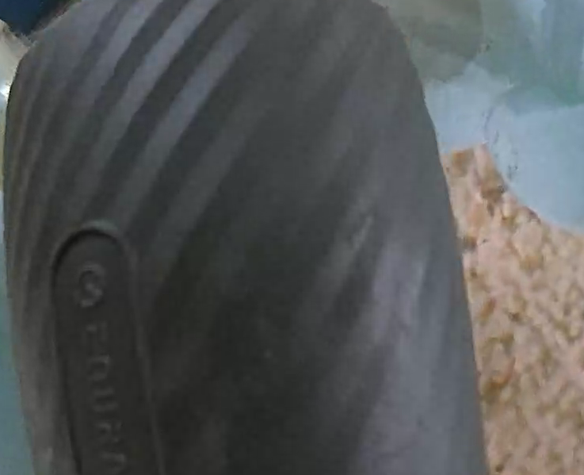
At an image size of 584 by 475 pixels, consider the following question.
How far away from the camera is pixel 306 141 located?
5.9 cm

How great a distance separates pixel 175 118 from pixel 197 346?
0.090 ft

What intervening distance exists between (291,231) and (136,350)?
23mm

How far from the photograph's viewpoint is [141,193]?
5.6cm

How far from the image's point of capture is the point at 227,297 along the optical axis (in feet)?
0.175

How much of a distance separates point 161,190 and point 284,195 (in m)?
0.014

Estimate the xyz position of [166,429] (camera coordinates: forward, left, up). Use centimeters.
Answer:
(5.2, 1.5, -2.2)

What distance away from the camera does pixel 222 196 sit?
56 mm

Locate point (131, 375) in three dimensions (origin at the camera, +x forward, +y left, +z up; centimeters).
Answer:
(5.4, 1.9, -1.6)

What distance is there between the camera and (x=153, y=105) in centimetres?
5.8

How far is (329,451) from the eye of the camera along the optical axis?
51 millimetres

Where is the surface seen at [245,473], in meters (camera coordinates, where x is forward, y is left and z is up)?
(0.050, 0.005, -0.026)

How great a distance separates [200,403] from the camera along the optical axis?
5.2 cm

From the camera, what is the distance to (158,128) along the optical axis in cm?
5.7

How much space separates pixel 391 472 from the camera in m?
0.053
